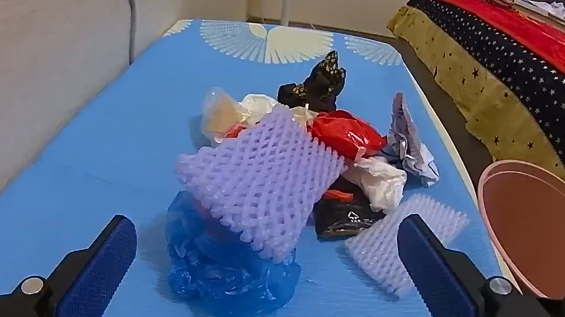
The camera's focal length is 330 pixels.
What's the biggest dimension of the red wrapper near (345,131) (centimeters)? Just the number.
6.5
Which is the more distant of the red wrapper near (345,131) and the crumpled blue plastic bag?
red wrapper
How much distance separates the camera from the black wrapper near (345,222) (centimeters)? Just the number.
25.9
Not the pixel distance, the real one: how far is the crumpled blue plastic bag near (225,267) from the blue mat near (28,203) (centimeters)? Just the number.
19.6
